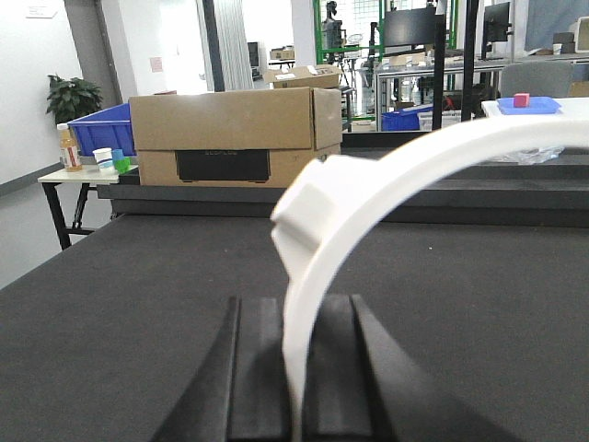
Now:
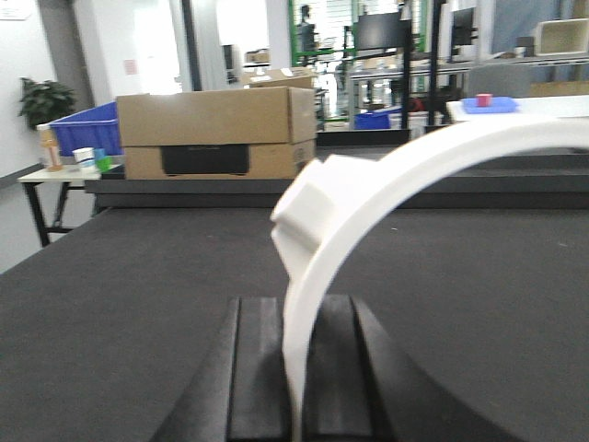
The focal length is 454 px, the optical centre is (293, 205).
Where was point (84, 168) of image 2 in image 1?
[103, 169]
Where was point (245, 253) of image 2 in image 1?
[262, 270]
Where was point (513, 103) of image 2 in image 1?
[554, 104]
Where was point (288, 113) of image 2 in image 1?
[311, 117]
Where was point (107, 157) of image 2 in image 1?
[126, 158]
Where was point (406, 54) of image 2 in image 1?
[437, 51]
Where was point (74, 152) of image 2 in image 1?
[93, 152]
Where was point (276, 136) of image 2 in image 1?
[299, 141]
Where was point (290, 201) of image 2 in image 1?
moved
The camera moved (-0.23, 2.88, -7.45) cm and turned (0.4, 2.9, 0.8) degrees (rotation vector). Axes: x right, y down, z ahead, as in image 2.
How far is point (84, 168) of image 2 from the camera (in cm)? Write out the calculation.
In image 1: (103, 169)
Lens distortion: small
Corrected for the turn = (103, 169) rotated by (-0.4, -2.9, -0.8) degrees = (75, 174)
Shift in x = 75 − 84 = -9 px, too small to triangulate
Estimated depth ≈ 171.6 cm
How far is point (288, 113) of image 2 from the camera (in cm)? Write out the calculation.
In image 1: (311, 117)
Lens distortion: small
Corrected for the turn = (311, 117) rotated by (-0.4, -2.9, -0.8) degrees = (287, 120)
Shift in y = 120 − 113 = 7 px, too small to triangulate
Estimated depth ≈ 104.1 cm
